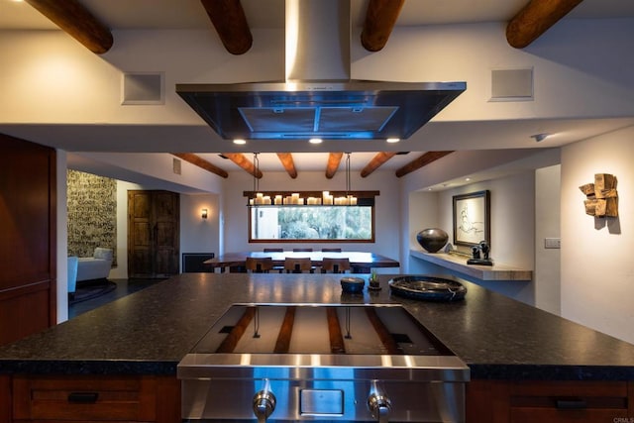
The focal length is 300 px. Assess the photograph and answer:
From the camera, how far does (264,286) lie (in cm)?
208

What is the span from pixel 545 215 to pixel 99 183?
898cm

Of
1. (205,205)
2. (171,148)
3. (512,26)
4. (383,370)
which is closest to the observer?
(383,370)

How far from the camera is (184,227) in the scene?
7309 millimetres

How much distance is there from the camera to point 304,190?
7.43 metres

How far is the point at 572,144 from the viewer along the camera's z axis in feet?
8.71

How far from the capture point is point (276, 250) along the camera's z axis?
6.95 metres

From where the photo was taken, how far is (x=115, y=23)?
201 cm

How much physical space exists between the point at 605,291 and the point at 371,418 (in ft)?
7.93

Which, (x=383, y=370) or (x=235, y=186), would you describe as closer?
(x=383, y=370)

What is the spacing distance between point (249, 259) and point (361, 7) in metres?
3.25

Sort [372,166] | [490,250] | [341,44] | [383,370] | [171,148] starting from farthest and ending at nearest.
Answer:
[372,166]
[490,250]
[171,148]
[341,44]
[383,370]

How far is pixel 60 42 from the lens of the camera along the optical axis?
6.84ft

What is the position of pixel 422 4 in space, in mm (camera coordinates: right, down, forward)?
(654, -1284, 1855)

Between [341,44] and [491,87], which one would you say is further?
[491,87]

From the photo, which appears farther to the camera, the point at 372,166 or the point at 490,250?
the point at 372,166

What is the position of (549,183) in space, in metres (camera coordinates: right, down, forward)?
(2.78, -0.33, 3.58)

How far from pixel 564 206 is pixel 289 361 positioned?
293cm

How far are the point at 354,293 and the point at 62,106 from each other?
2.36 meters

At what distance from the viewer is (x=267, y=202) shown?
215 inches

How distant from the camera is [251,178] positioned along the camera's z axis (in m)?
7.46

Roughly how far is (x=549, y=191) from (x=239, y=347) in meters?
3.96

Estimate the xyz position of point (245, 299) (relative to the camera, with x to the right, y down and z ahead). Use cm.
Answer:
(-42, 51, 173)
